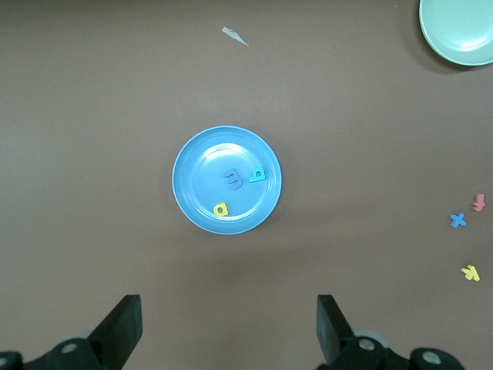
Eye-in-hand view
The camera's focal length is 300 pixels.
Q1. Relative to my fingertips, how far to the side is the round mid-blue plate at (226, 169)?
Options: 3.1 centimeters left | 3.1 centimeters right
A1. 3.1 centimeters left

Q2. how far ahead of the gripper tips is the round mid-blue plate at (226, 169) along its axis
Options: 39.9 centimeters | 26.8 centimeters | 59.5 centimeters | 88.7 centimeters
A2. 39.9 centimeters

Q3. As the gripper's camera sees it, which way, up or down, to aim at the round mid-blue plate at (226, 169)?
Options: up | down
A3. up

